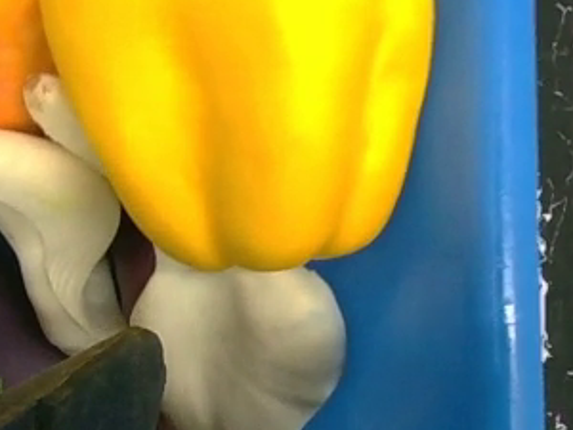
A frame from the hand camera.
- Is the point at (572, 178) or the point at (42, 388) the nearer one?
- the point at (42, 388)
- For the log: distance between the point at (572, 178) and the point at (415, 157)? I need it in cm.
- 18.5 cm
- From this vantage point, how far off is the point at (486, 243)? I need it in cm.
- 17.7 cm
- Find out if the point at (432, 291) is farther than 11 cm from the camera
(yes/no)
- yes
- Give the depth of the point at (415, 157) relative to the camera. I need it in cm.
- 19.3 cm
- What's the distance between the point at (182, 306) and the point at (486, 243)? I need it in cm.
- 8.3 cm
